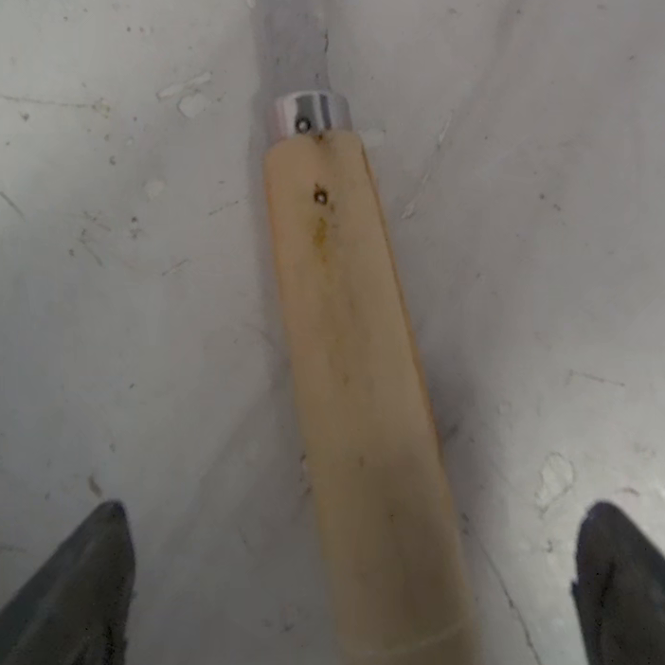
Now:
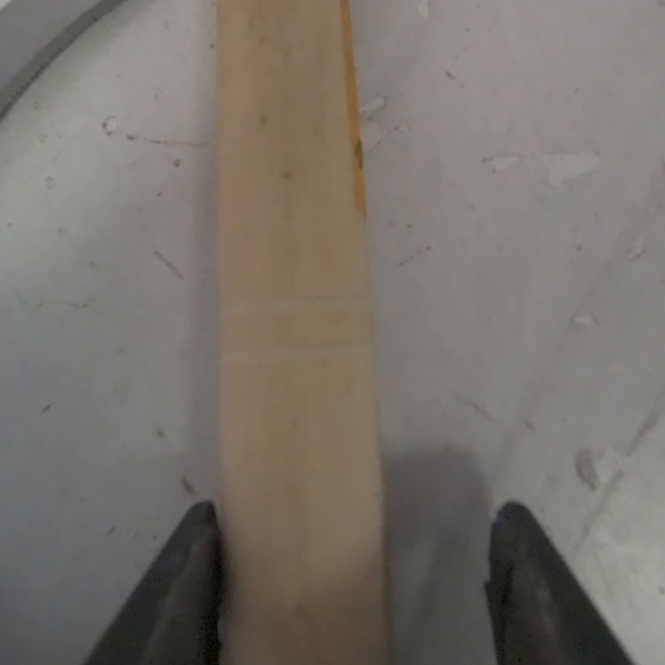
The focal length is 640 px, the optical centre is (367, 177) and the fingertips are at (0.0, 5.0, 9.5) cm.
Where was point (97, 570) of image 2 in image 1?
out of view
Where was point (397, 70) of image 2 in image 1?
[224, 51]
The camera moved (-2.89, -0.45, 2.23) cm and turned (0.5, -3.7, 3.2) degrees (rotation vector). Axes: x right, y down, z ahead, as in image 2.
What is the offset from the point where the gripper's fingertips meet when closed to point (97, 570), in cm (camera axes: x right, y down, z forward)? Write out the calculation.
In image 1: out of view, so can't triangulate
Depth ≈ 10.4 cm
Right of the camera ≈ -4.4 cm
Down from the camera ≈ 6.0 cm
From the fingertips = (right, down, depth) - fingertips = (-4.4, 6.0, 10.4) - (0.0, 5.0, 9.5) = (-4.4, 1.0, 0.9) cm
Would the fingertips close on that exact spot? maybe
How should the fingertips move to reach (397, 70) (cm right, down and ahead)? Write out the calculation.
In image 1: (224, 51)
Lens distortion: small
Corrected for the turn = (224, 51) rotated by (-0.5, 3.7, -3.2) degrees = (260, 65)
Shift in x = 260 - 397 = -137 px
Pixels from centre = 260 - 367 = -107 px
Depth = (focal length × move right - pixels from centre × move ahead) / shift = (640 × (-2.89) - (-107) × 2.23) / (-137) = (-1849.6 - (-238.61)) / (-137) = -1610.99 / (-137) = 11.8 cm
Right of the camera ≈ 0.6 cm
Down from the camera ≈ -1.8 cm
From the fingertips = (right, down, depth) - fingertips = (0.6, -1.8, 11.8) - (0.0, 5.0, 9.5) = (0.6, -6.8, 2.3) cm
Would the fingertips close on that exact spot? no
